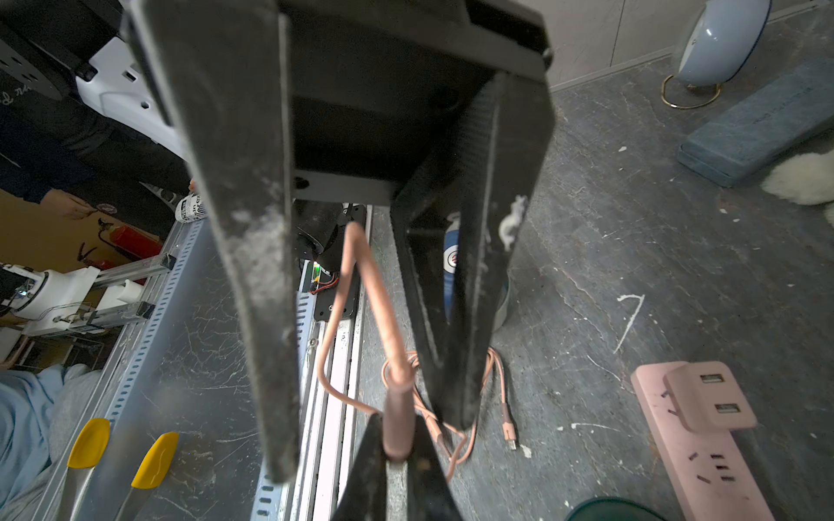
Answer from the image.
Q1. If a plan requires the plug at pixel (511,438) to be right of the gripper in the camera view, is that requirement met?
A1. Yes.

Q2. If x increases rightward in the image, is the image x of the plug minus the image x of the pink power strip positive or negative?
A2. Negative.

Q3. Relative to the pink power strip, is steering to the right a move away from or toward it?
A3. Toward.

